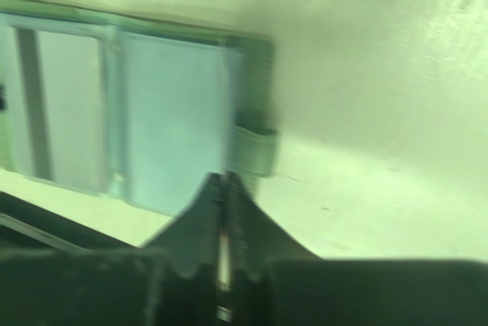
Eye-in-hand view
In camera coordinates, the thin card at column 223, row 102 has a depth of 0.182 meters.
